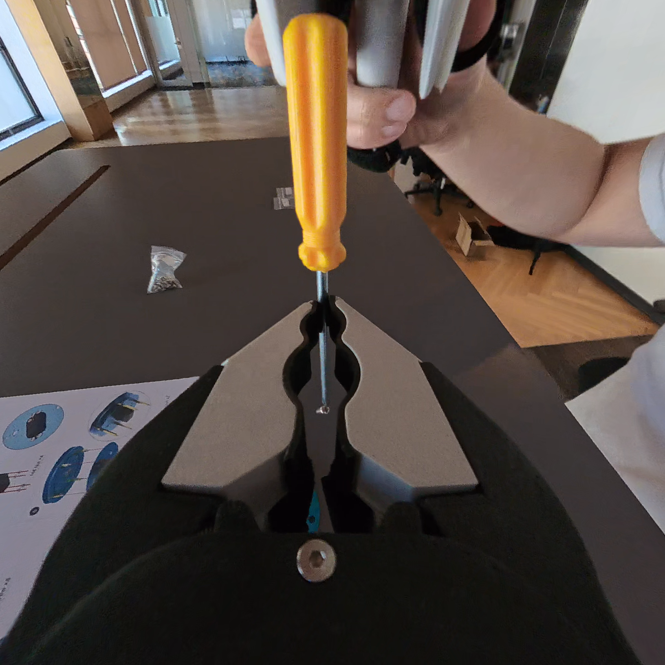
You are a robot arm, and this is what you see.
distance camera the point at (213,293) It's about 376 mm away.
Is the point at (98,304) out past 600 mm from the camera? (Y/N) N
Say how far the point at (503,519) is from the point at (335,109). Estimated: 103 mm.
Report the depth value at the point at (335,109). I'd estimate 88 mm.
the depth at the point at (472,301)? Roughly 365 mm from the viewpoint.
What distance separates the point at (105,261) from the camera? I'd say 428 mm.
I'm trying to figure out if the point at (554,69) or the point at (503,519) is closer to the camera. Which? The point at (503,519).
